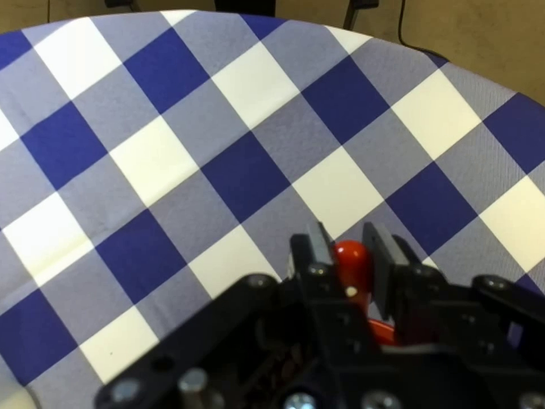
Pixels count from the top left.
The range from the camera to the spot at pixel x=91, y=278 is 26 centimeters.
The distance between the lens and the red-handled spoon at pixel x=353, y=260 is 16 centimeters.
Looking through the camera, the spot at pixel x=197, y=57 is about 27 centimeters away.
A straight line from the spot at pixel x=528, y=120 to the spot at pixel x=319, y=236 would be 20 centimeters long.
